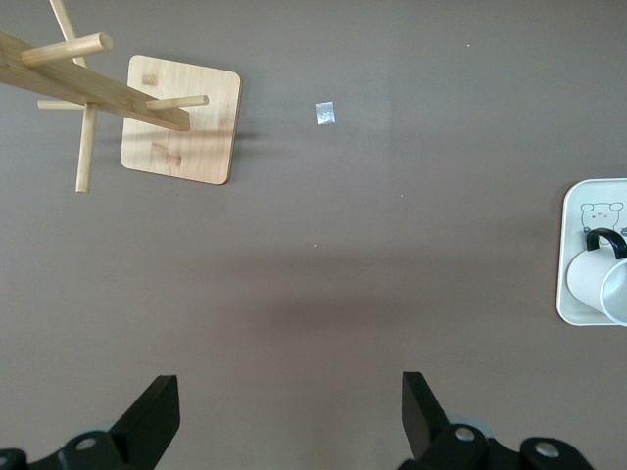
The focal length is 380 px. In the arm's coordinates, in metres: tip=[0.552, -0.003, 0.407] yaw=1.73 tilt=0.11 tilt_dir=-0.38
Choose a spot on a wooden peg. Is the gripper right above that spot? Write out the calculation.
Wooden peg: pixel (96, 43)
Going straight down, the gripper lands at: (325, 231)
Error right in the image ≈ -0.121 m
Error up in the image ≈ 0.166 m
Image right, in the arm's axes = (cos(yaw), sin(yaw)) = (cos(1.73), sin(1.73)) = (-0.159, 0.987)
Image up, in the arm's axes = (-sin(yaw), cos(yaw)) = (-0.987, -0.159)
Move = error right × image right + error up × image up = -0.121 × (-0.159, 0.987) + 0.166 × (-0.987, -0.159) = (-0.145, -0.146) m
Target = tip + move = (0.552, -0.003) + (-0.145, -0.146) = (0.407, -0.149) m
Length of the move = √((-0.145)² + (-0.146)²) = 0.206 m
Lined up (within 0.02 m)? 0.206 ≥ 0.02, so no
